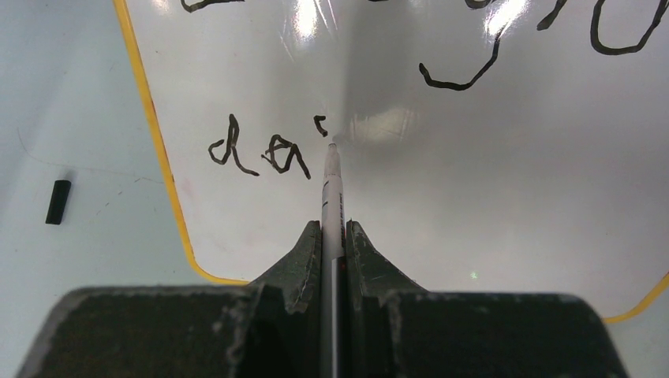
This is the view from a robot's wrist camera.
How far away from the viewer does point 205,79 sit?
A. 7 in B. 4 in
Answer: A
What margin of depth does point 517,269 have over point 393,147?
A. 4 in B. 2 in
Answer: B
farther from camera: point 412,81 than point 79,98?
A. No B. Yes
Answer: A
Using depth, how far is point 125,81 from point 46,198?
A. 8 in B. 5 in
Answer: B
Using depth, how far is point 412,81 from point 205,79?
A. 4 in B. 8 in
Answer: A
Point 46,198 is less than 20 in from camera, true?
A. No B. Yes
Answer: B
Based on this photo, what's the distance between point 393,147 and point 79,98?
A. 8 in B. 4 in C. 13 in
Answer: C
